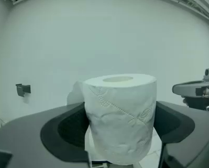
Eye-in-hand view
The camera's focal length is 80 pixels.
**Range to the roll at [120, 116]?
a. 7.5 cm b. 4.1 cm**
a. 7.5 cm

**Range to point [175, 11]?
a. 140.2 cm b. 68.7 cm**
b. 68.7 cm

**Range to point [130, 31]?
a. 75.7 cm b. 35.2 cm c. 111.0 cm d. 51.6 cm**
a. 75.7 cm

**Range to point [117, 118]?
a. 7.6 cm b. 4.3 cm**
a. 7.6 cm

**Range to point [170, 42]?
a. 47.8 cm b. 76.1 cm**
b. 76.1 cm

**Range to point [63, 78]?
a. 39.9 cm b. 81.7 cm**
b. 81.7 cm

